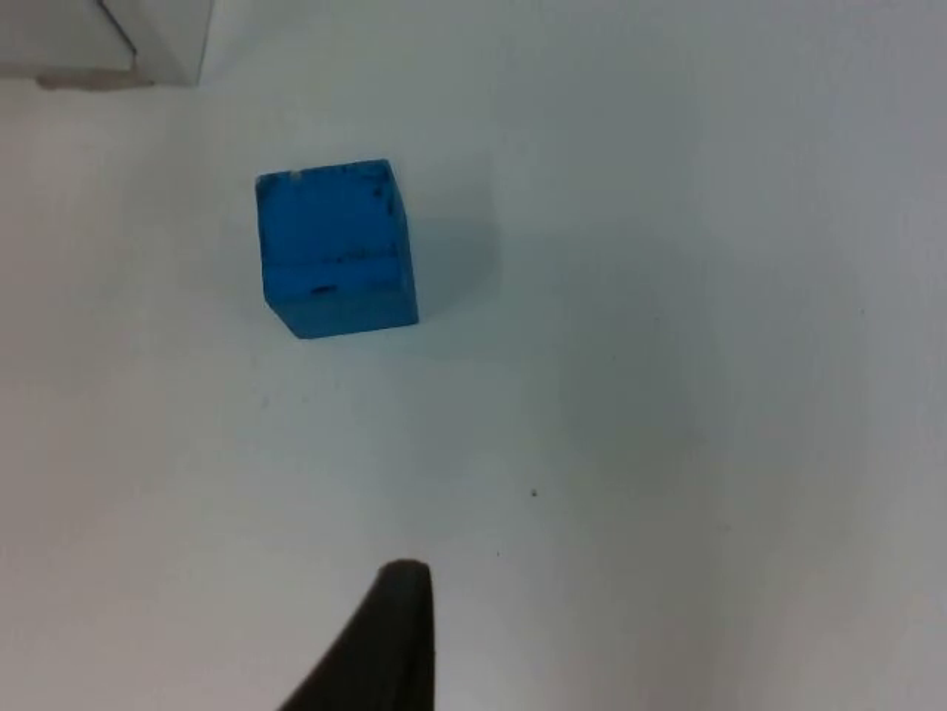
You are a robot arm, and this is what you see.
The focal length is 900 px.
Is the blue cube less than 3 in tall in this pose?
yes
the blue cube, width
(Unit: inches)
Roughly 2.0 in.
